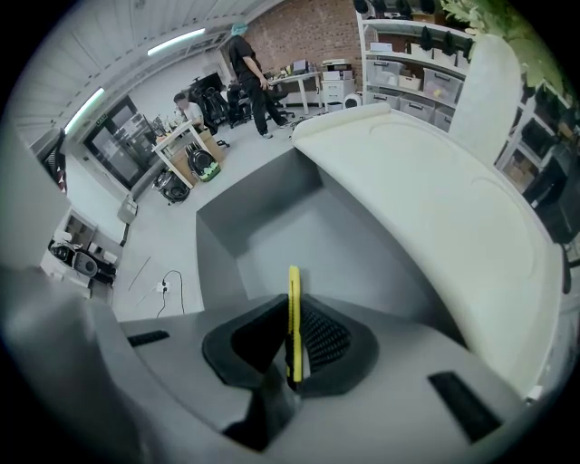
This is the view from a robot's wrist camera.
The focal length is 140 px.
[request] the depth at the spot at pixel column 208, row 120, in feet? Round it. Digits only.
[reply] 6
[request] From this vantage point, how far off is the spot at pixel column 190, row 230, in feet? Round it. Digits only.
[reply] 4
[request] Can you tell how far the spot at pixel column 188, row 213 is from the camera, in feet? Round it. Digits only.
[reply] 5
[request] Is the camera closer to the spot at pixel column 256, row 145 than to the spot at pixel column 209, row 169? True or false?
[reply] False.
[request] I need the actual distance from the spot at pixel column 256, row 145 to the spot at pixel column 190, row 230, not the on-screen one. Measure in feet. Round it. Digits only.
[reply] 5
[request] I need to know if the spot at pixel column 304, row 109 is closer than 3.5 feet to the camera. True or false?
[reply] False.
[request] How far from the spot at pixel column 304, row 109 is the spot at pixel column 208, row 120, in feet? Round it. Digits only.
[reply] 6
[request] i need the depth for the spot at pixel column 219, row 180
Measure in feet. Round it. Digits only.
[reply] 5
